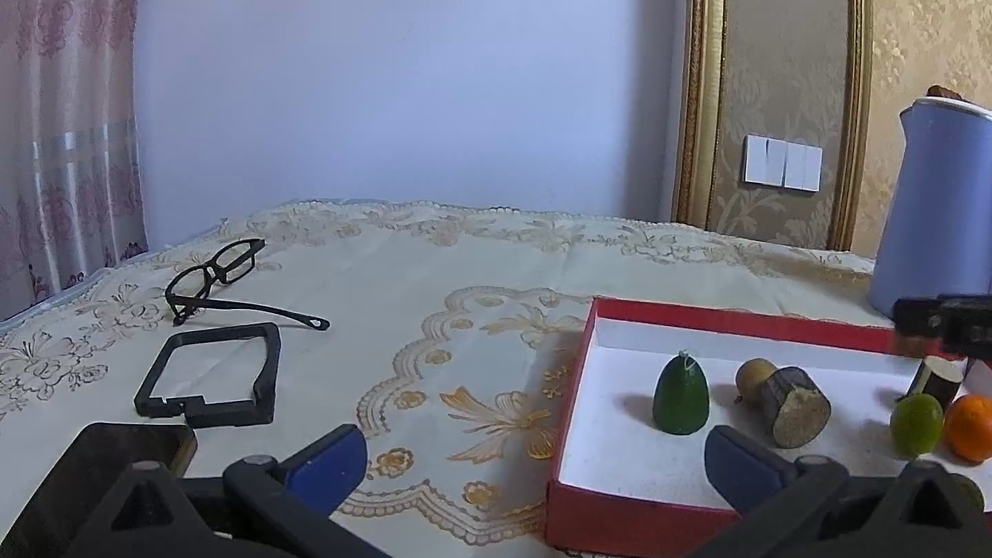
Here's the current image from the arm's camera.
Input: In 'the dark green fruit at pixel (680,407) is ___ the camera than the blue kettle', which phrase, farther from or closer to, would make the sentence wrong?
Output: farther from
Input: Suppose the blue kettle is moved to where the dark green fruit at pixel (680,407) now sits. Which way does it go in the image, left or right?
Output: left
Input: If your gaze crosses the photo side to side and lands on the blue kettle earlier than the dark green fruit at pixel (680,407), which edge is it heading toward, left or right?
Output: left
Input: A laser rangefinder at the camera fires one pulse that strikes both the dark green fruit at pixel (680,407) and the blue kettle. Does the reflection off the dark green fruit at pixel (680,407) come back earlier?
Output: yes
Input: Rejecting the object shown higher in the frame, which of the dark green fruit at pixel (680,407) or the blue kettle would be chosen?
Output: the dark green fruit
